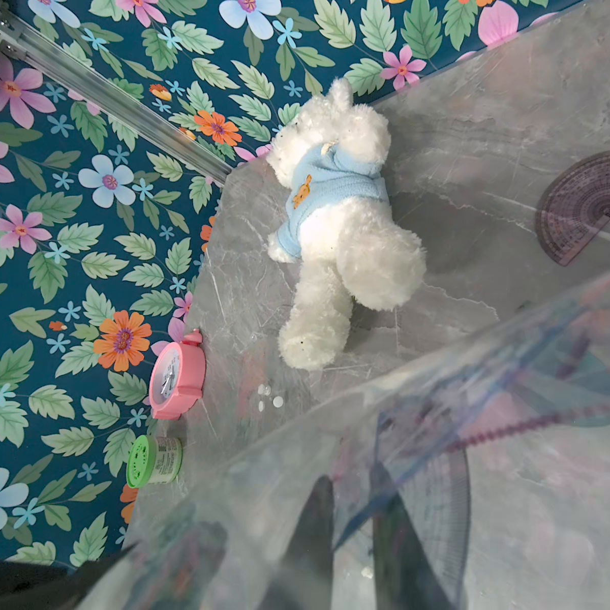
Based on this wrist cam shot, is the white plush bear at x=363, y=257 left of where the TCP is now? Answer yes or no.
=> no
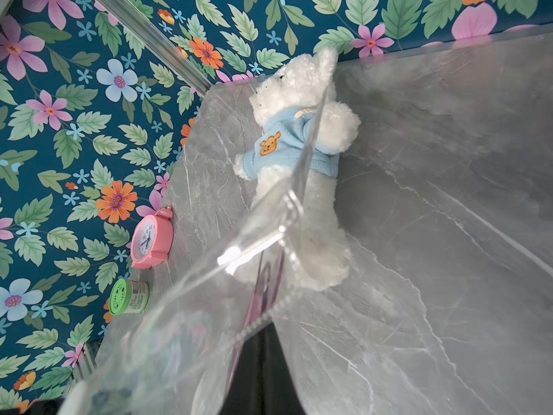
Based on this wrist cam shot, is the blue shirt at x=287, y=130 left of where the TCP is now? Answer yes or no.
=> no
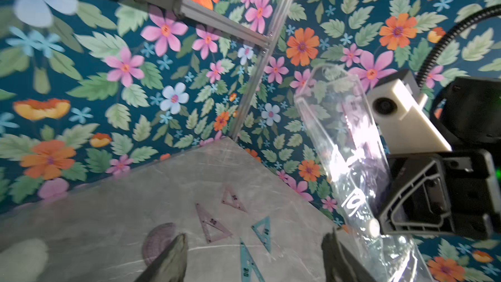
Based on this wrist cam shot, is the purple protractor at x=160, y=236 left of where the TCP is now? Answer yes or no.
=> yes
